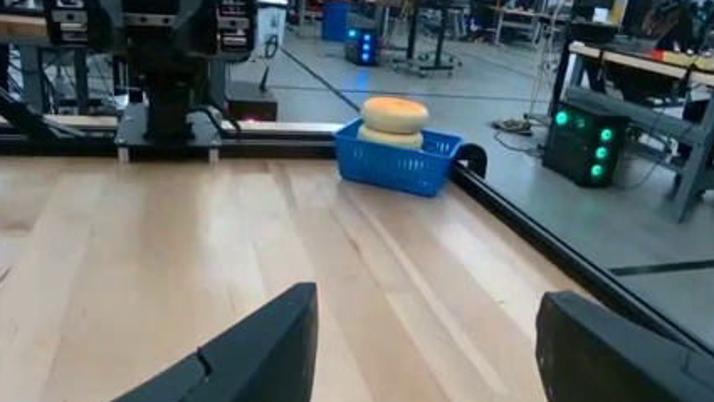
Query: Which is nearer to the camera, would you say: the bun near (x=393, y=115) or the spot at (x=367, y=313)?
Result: spot at (x=367, y=313)
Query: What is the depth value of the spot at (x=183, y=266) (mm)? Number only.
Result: 462
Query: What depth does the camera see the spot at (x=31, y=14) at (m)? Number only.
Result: 1.821
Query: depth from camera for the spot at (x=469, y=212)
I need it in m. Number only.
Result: 0.643
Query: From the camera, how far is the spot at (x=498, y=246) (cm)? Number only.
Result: 56.6
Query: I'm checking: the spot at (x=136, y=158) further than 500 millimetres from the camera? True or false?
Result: True
